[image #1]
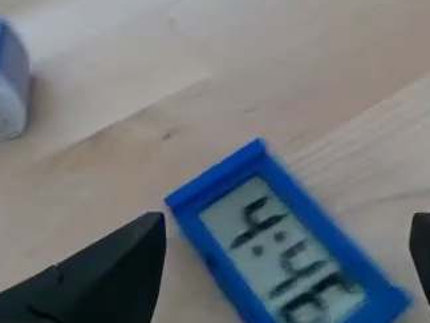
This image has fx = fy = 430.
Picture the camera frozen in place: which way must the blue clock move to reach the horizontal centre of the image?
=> left
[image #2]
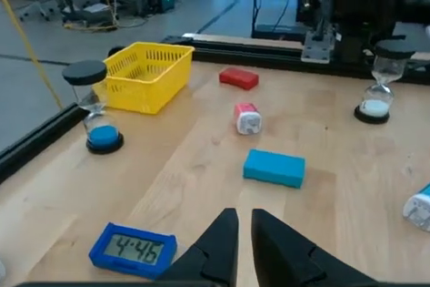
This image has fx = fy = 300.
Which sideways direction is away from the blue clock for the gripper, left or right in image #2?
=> right
